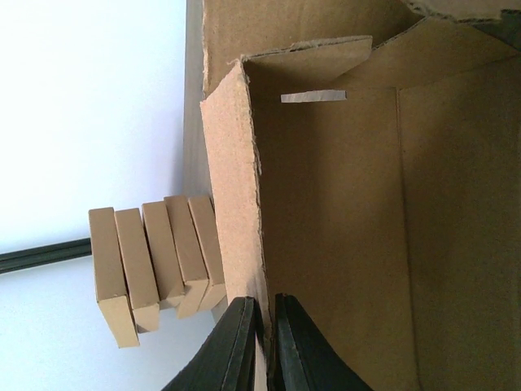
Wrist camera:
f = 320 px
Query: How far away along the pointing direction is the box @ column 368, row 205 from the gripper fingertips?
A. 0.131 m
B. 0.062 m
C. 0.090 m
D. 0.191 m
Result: B. 0.062 m
